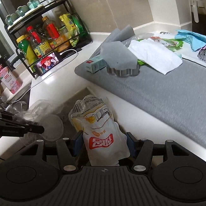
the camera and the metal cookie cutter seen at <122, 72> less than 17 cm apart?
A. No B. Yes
A.
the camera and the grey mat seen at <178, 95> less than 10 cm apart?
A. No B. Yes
A.
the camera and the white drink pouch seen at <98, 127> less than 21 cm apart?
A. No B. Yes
B.
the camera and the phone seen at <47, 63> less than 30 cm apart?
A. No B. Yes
A.
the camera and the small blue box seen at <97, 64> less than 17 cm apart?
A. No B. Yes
A.
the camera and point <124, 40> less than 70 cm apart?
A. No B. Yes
B.
